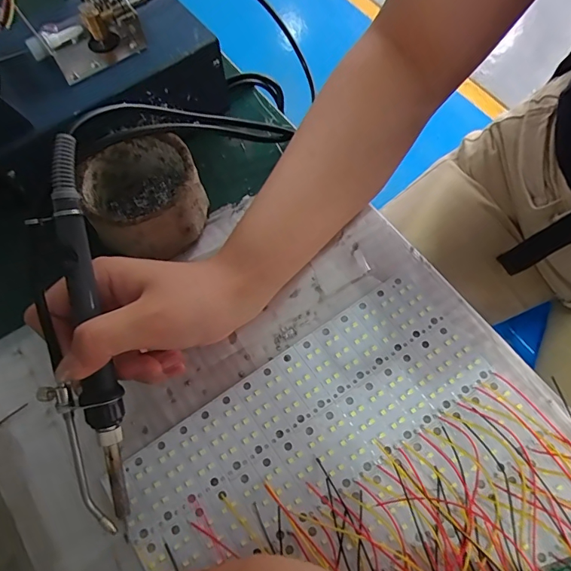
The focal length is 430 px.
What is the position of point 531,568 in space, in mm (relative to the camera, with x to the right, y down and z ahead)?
(133, 153, 224)

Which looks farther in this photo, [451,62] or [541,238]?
[541,238]

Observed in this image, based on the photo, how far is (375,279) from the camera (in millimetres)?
308

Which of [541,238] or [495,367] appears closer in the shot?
[495,367]

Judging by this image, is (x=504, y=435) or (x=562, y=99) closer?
(x=504, y=435)

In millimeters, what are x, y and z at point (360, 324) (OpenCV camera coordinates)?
(51, 27, 293)

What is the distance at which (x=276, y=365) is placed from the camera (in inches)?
11.10

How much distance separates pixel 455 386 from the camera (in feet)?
0.897

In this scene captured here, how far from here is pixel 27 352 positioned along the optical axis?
0.951 feet

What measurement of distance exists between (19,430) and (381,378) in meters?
0.235

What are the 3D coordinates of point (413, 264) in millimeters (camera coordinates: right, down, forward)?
(93, -14, 314)

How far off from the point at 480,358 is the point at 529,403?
0.127 ft

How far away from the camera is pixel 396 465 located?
0.832ft

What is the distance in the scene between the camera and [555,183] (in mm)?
411

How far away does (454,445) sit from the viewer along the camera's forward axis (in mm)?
258

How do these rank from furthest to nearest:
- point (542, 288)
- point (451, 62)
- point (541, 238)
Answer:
1. point (542, 288)
2. point (541, 238)
3. point (451, 62)

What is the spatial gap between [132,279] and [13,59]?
0.190m

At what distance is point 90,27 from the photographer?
12.12 inches

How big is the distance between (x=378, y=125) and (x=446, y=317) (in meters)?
0.142

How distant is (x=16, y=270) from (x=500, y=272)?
0.464 m

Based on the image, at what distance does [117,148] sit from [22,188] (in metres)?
0.070

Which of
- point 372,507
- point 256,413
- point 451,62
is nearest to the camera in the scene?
point 372,507

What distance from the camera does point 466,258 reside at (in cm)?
47.8
